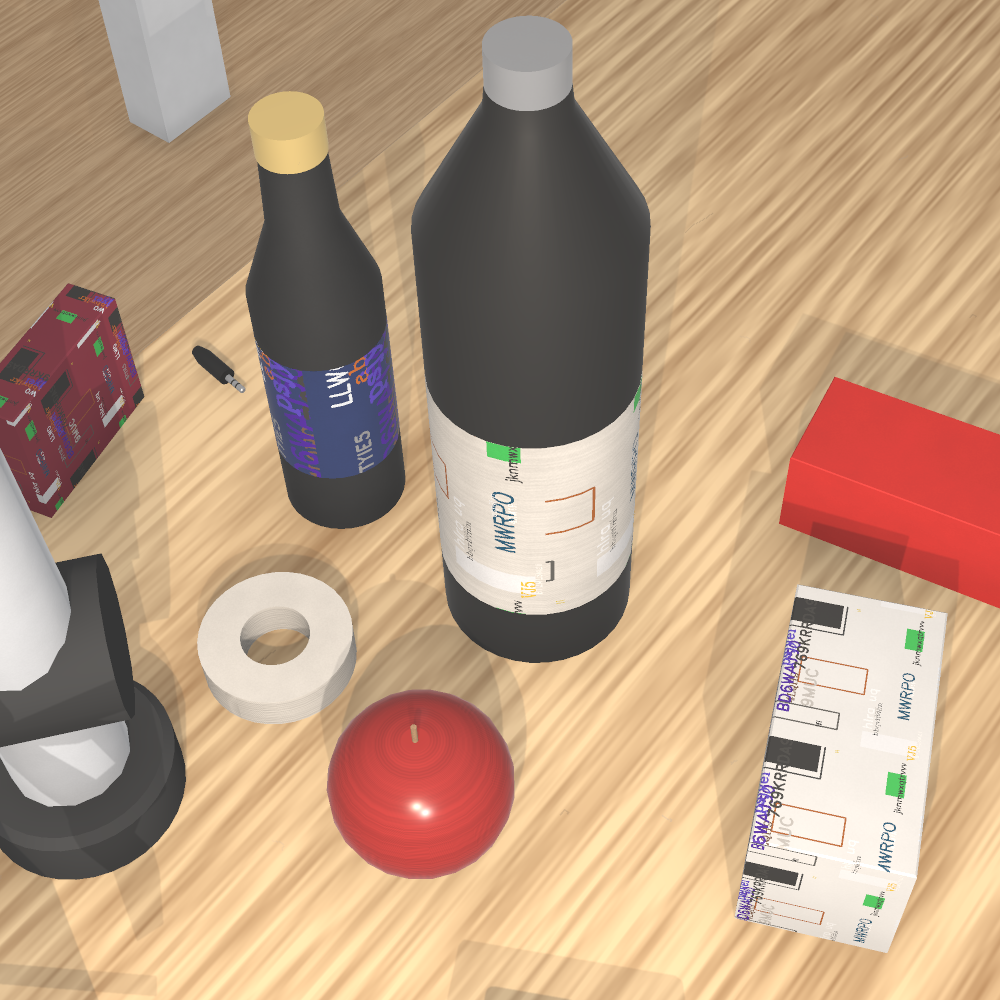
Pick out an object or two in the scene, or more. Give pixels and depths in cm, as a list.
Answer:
- bottle (533,355): 59.8 cm

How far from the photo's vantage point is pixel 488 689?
753 mm

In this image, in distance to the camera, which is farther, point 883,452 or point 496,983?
point 883,452

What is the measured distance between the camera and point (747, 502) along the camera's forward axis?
0.815m

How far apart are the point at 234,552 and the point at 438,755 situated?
20.0cm

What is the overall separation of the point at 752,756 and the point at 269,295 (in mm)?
291

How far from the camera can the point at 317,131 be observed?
25.39 inches

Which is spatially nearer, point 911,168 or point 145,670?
point 145,670

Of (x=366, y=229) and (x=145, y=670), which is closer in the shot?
(x=145, y=670)

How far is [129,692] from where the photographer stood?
648 mm

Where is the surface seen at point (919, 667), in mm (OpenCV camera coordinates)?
(171, 68, 670)

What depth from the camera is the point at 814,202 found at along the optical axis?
3.108 feet

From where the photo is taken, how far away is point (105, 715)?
62.6 centimetres

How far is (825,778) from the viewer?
0.641m

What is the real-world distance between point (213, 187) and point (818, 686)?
67.89 inches

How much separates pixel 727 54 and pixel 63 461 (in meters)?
0.493

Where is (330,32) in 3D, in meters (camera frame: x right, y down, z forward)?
(-0.251, -0.691, 2.437)

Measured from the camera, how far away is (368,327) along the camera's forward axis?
0.718 metres
